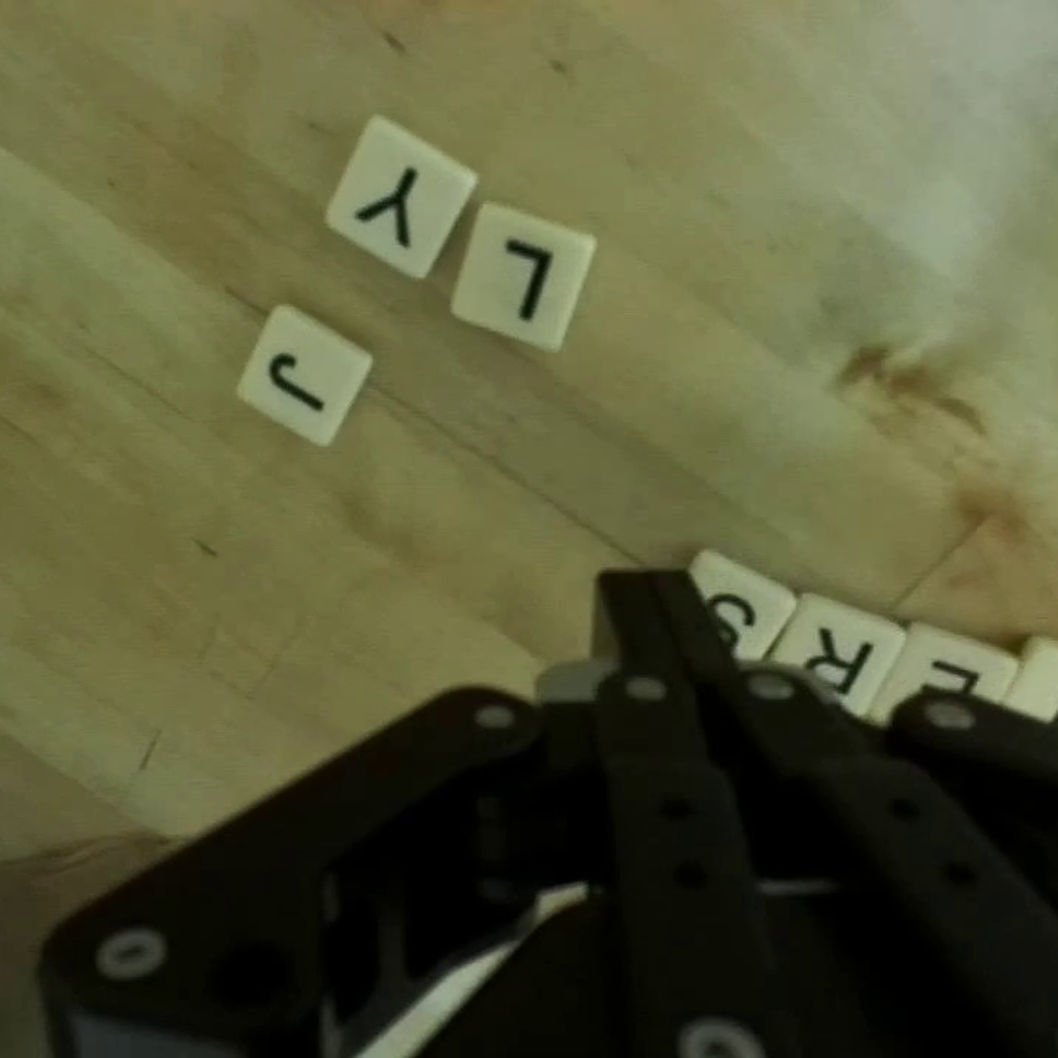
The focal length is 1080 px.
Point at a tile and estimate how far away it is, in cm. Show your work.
Location: (531, 254)
Endpoints: (465, 256), (579, 296)
Span in pixels = sqrt((579 - 465)^2 + (296 - 256)^2) = 121 px
True span: about 1.9 cm
Depth = focal length * true span / span in pixels = 1080 * 1.9 / 121 = 17.0 cm
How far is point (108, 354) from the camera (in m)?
0.195
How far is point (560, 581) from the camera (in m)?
0.195
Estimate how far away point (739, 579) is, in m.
0.184
